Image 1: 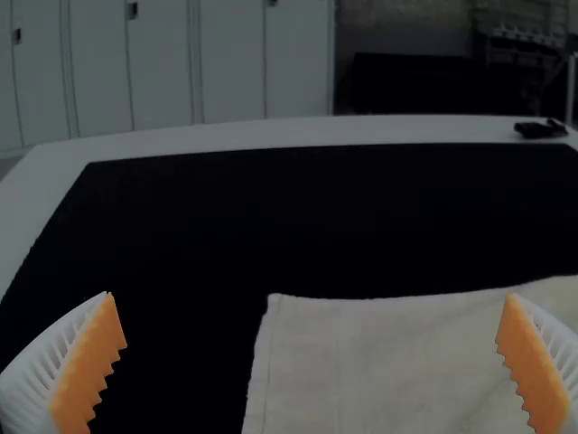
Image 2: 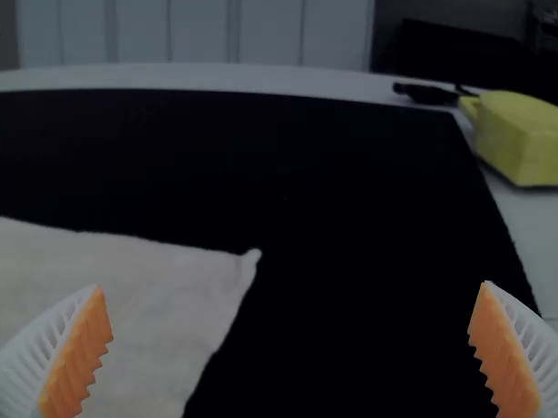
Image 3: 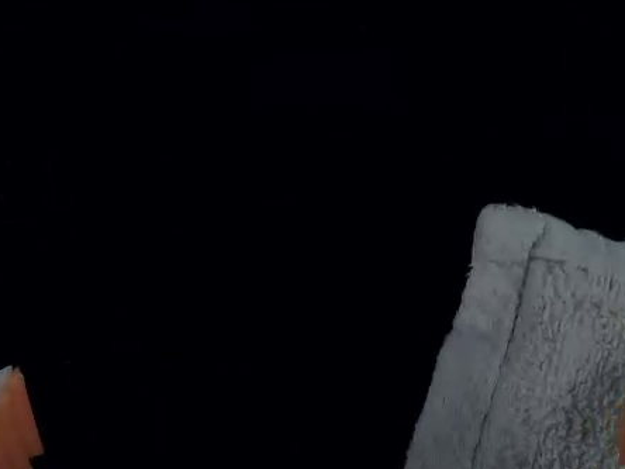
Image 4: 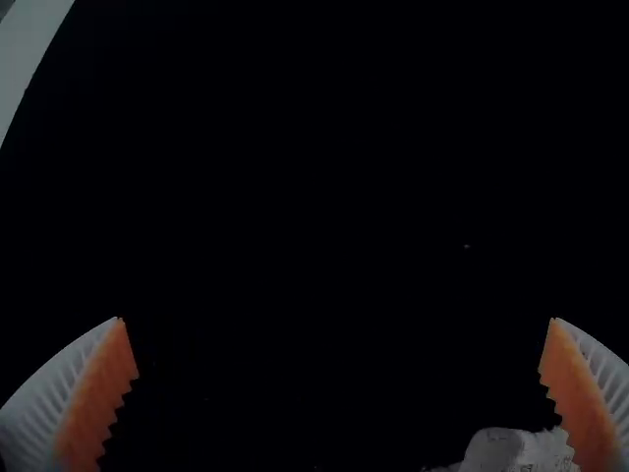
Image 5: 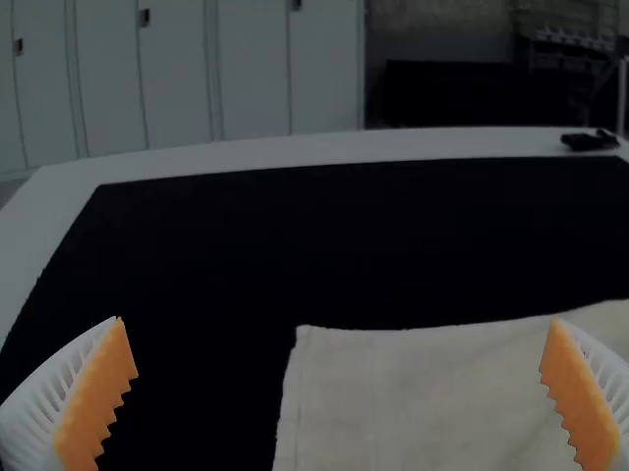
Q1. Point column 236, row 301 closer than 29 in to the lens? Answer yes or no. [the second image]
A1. Yes.

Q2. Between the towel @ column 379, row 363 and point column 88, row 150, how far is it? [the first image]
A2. 31.4 in.

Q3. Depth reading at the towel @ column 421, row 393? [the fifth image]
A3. 15.2 in.

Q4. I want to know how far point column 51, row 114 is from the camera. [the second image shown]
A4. 29.9 in.

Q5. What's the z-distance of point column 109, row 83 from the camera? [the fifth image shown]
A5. 119.2 in.

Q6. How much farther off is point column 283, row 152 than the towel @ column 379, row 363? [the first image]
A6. 18.2 in.

